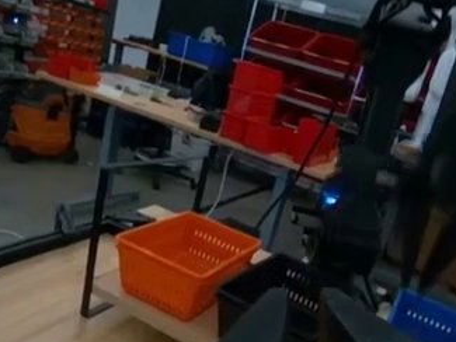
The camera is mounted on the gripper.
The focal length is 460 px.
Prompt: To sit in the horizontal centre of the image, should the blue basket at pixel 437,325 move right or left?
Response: Left.

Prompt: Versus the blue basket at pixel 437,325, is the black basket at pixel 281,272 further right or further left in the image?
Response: Left.

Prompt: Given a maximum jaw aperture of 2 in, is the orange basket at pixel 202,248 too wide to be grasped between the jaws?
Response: Yes.

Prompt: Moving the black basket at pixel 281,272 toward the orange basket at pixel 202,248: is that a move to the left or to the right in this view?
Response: Left.

